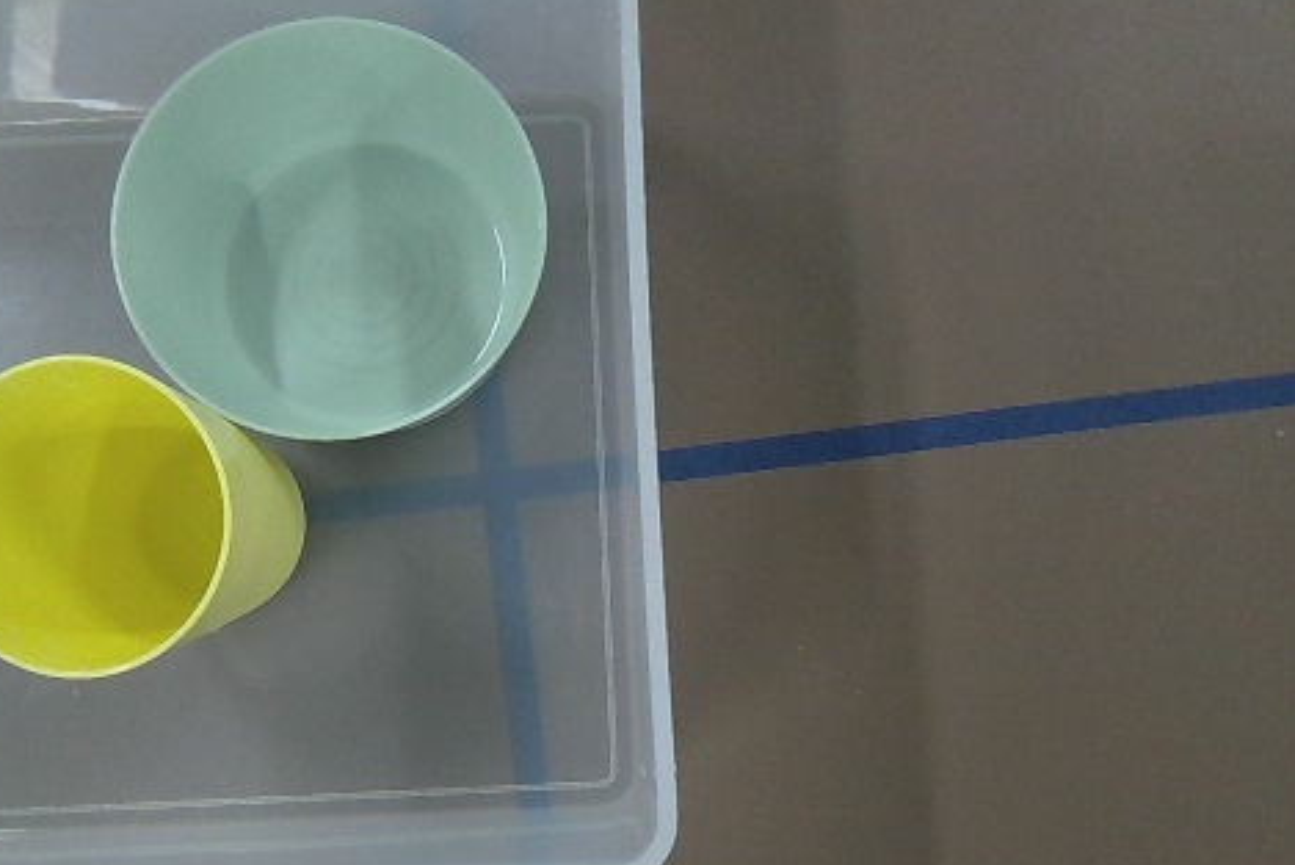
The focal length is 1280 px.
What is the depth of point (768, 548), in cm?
39.3
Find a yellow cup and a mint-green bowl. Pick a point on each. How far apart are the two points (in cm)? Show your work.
Yellow cup: pixel (103, 520), depth ≈ 37.4 cm
Mint-green bowl: pixel (329, 216), depth ≈ 39.8 cm
Gap in the image plane ≈ 11.2 cm
Depth gap = 39.8 - 37.4 = 2.4 cm
Total distance = sqrt(gap in the image plane^2 + depth gap^2) = sqrt(11.2^2 + 2.4^2) = 11.5 cm
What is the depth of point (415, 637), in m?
0.390
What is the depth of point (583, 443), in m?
0.395
